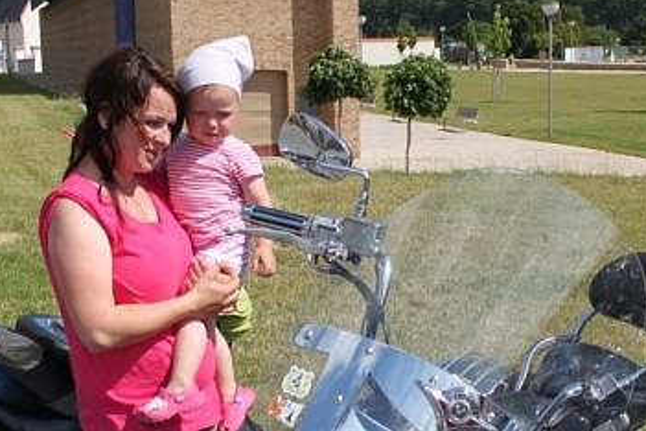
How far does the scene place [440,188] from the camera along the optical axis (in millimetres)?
2972

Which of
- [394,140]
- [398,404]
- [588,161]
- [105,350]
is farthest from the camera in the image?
[394,140]

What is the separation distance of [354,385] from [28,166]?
16.1 meters

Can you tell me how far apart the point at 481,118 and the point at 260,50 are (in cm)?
1382

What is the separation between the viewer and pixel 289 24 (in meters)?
20.6

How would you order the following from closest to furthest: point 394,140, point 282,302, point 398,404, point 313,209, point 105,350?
point 398,404 → point 105,350 → point 282,302 → point 313,209 → point 394,140

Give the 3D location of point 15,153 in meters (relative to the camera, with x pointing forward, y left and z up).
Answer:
(19.91, 5.00, 0.99)

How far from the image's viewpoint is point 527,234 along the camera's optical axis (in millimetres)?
2861

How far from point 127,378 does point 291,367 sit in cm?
48

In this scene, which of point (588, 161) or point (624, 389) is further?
point (588, 161)

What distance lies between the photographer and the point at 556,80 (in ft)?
225

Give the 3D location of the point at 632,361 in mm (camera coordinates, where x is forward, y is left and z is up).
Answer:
(3023, -792, -373)

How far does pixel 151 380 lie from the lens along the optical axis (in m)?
2.82

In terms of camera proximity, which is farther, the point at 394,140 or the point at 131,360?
the point at 394,140

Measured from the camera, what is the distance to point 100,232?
2709 millimetres

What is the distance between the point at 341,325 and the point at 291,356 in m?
0.14

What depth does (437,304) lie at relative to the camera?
2.75 m

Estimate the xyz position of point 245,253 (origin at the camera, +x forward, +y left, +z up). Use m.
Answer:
(3.33, 0.21, -0.11)

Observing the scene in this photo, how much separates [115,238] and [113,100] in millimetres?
320

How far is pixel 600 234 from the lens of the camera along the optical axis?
2915mm

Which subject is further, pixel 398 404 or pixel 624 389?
pixel 624 389

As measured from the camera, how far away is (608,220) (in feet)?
9.75

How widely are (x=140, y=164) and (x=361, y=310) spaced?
2.12 feet
